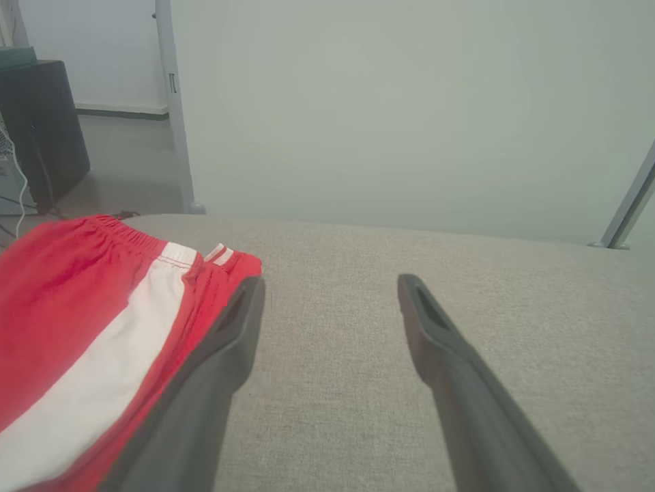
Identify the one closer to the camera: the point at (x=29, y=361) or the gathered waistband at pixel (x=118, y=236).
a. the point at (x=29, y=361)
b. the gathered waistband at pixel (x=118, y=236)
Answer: a
